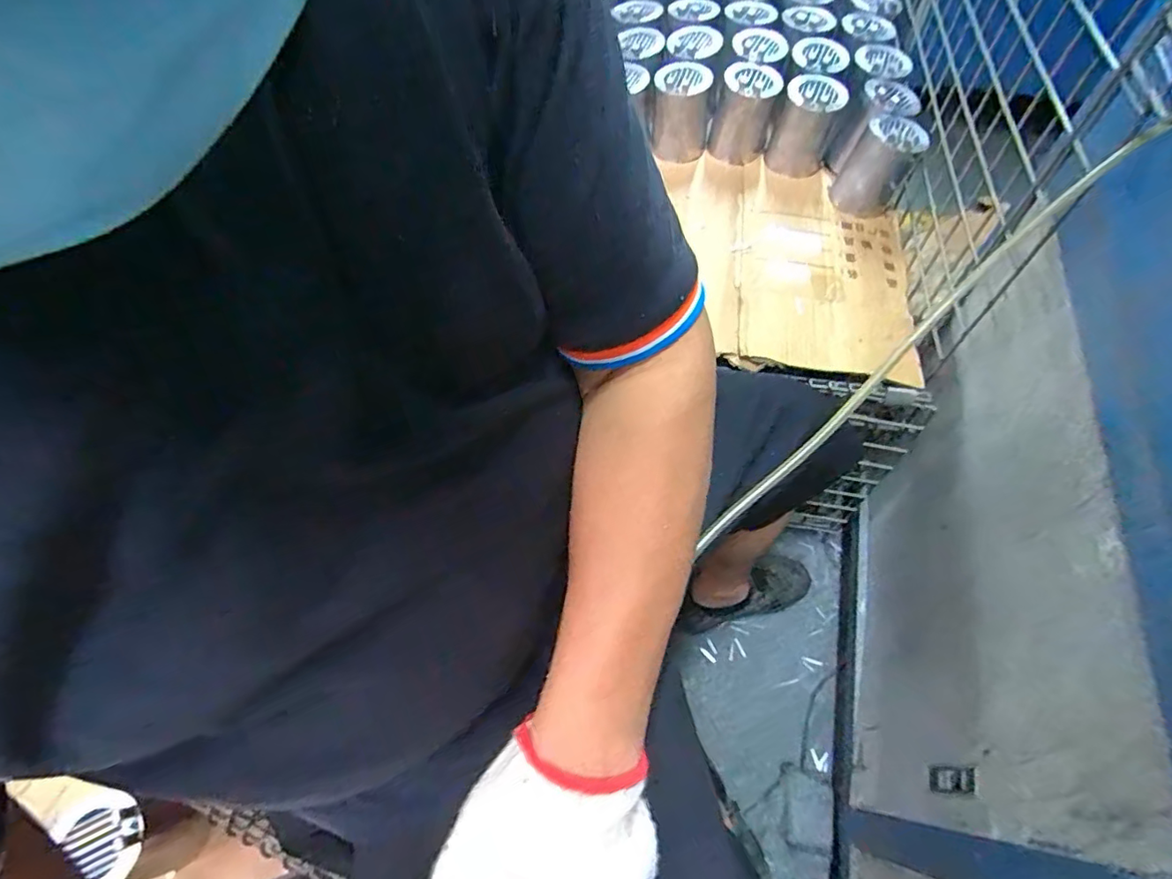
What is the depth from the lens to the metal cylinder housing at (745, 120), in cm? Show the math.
Edges: (757, 64), (733, 165)
Physical size across the view ≈ 16.7 cm
Size in pixels = √((757 − 733)² + (165 − 64)²) = 104 px
Focal length ≈ 550 px
Depth = focal length × physical size ÷ size in pixels = 550 × 16.7 ÷ 104 = 88.3 cm
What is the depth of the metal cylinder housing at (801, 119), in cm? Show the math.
Edges: (824, 75), (790, 178)
Physical size across the view ≈ 16.9 cm
Size in pixels = √((824 − 790)² + (178 − 75)²) = 108 px
Depth = focal length × physical size ÷ size in pixels = 550 × 16.9 ÷ 108 = 86.1 cm
